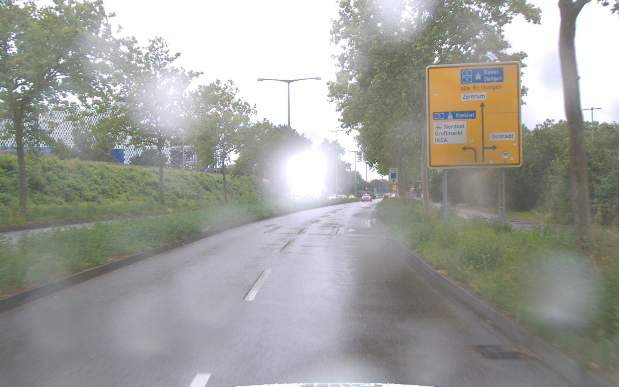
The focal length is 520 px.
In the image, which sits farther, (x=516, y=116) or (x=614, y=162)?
(x=614, y=162)

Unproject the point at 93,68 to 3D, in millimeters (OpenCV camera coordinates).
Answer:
(-9585, -5062, 22625)

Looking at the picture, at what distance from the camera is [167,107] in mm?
38804

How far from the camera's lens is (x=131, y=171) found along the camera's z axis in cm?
7121

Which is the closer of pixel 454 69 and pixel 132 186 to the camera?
pixel 454 69

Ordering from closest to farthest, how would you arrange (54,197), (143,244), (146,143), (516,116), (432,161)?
(143,244) < (516,116) < (432,161) < (146,143) < (54,197)

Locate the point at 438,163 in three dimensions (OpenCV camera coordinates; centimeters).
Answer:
(392, -82, 1642)

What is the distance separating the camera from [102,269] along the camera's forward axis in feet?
30.4

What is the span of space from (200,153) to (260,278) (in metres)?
44.3

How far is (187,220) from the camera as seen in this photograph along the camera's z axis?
50.0 feet

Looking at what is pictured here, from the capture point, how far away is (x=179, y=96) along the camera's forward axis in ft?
127

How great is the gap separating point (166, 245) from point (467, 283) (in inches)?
311

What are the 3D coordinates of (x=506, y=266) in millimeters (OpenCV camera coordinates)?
(3329, 1260, 9049)

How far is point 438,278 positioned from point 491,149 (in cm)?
811

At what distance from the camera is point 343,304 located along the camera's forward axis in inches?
283

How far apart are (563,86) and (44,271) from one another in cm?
1440

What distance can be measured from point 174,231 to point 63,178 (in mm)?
45871

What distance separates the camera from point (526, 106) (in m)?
15.9

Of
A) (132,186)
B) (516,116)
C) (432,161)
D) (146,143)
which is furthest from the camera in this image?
(132,186)

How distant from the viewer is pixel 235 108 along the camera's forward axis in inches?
2109

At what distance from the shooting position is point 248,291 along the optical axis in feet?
25.6

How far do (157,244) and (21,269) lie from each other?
5371mm

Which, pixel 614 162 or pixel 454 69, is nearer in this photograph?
pixel 454 69
